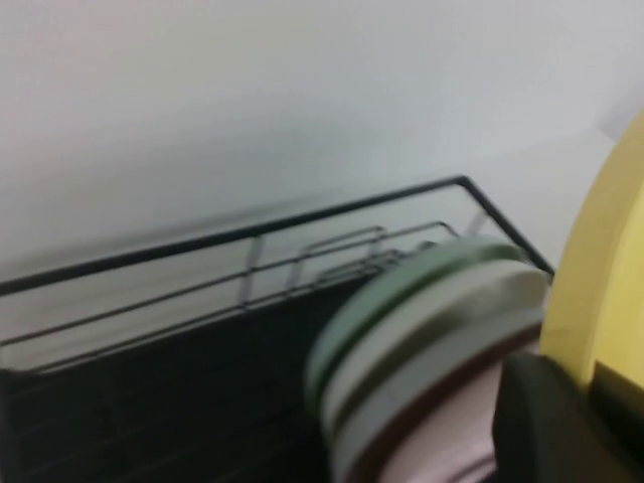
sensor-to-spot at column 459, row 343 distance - 0.366 metres
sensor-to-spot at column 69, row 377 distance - 0.468 metres
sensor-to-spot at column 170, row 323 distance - 0.530 metres
